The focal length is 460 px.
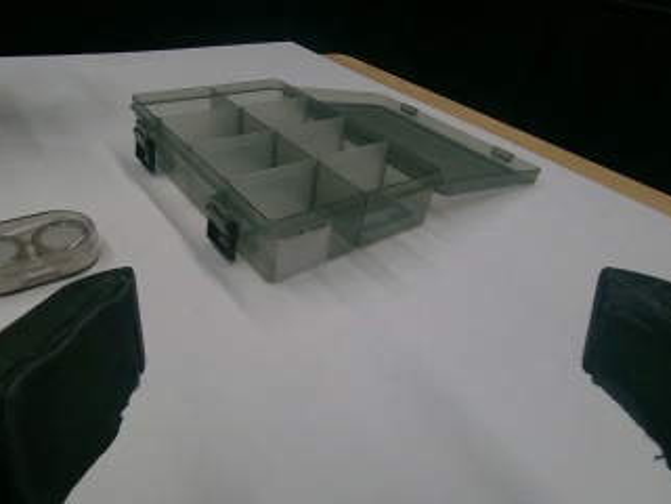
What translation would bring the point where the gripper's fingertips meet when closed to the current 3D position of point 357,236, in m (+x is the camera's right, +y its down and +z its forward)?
(0.007, -0.016, 0.159)

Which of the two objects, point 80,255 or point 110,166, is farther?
point 110,166

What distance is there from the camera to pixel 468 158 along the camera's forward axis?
40.7cm

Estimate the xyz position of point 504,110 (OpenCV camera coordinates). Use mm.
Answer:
(530, -446, 1442)

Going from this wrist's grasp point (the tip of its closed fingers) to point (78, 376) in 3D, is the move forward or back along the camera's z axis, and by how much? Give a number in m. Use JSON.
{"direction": "back", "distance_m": 0.047}

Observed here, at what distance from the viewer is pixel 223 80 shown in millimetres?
514

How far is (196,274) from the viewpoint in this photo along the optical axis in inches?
9.67

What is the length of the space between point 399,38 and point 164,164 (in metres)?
1.313

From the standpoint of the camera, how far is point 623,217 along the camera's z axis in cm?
36.6

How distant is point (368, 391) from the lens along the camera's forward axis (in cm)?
19.9

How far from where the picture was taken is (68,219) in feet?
0.798

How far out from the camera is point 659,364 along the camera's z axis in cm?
6.8

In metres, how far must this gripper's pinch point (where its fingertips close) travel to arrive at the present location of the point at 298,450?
0.094

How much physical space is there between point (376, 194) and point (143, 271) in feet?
0.441

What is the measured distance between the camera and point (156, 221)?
11.02 inches

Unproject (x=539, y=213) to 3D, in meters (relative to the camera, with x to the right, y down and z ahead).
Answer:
(0.157, -0.030, 0.354)

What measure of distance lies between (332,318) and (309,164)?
9.9 centimetres

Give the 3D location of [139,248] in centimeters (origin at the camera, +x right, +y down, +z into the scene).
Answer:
(-11.2, -0.2, 25.7)

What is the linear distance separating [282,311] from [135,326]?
0.151 m

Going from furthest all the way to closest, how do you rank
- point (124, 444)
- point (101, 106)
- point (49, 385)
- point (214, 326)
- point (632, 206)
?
point (101, 106)
point (632, 206)
point (214, 326)
point (124, 444)
point (49, 385)

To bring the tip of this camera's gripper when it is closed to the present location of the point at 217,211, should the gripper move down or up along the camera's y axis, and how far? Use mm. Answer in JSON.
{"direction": "up", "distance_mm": 29}

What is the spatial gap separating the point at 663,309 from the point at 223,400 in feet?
0.524

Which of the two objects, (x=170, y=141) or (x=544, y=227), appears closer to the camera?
(x=170, y=141)

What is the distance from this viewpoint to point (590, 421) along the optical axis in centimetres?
20.1

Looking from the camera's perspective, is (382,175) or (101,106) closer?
(382,175)

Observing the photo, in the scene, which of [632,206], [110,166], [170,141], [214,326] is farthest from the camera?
[632,206]
